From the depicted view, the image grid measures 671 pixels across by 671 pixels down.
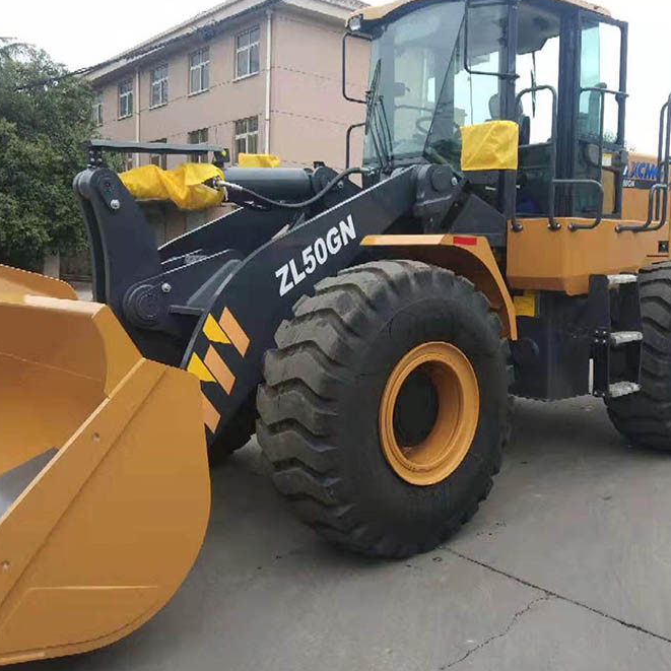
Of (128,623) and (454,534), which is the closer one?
(128,623)

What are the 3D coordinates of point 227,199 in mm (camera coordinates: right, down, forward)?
(-590, -746, 4139)

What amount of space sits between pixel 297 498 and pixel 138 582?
0.87 meters

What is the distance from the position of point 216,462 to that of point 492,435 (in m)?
2.01

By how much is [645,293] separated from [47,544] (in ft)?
13.6

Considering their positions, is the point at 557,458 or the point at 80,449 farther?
the point at 557,458

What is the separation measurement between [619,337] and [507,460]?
3.72ft

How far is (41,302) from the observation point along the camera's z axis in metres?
3.03

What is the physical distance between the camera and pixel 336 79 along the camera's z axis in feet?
71.9

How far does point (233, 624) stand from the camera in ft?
9.74

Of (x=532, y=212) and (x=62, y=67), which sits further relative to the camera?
(x=62, y=67)

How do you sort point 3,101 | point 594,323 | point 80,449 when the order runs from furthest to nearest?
point 3,101 > point 594,323 > point 80,449

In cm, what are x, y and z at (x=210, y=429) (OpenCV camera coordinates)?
(-56, 43, 339)

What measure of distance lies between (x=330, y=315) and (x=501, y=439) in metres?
1.21

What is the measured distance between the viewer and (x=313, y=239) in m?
3.71

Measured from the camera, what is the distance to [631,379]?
4.98 m

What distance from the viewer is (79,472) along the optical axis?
2.42 metres

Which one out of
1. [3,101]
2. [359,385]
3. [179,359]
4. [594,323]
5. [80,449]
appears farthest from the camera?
[3,101]

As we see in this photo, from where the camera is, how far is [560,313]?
4.74m

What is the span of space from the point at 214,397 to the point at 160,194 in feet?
4.16

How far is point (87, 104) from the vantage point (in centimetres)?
2030

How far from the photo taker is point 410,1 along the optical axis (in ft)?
15.7

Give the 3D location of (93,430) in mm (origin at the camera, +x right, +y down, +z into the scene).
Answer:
(-792, 313, 2471)
